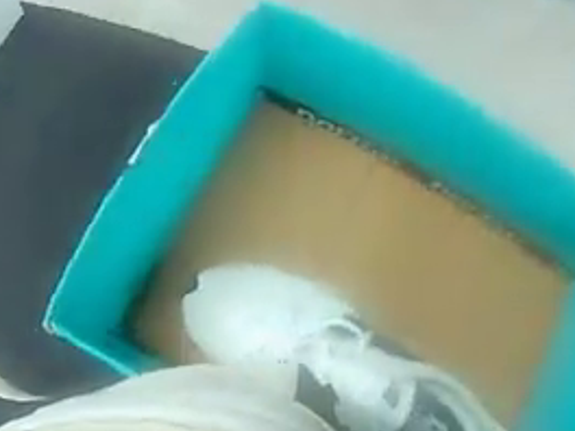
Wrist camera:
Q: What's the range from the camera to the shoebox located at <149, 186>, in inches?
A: 12.9 inches
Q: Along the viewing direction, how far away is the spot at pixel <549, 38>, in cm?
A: 159.9 centimeters
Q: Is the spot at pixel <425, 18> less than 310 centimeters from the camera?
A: Yes
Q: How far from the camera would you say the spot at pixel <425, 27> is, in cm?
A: 154.6 centimeters
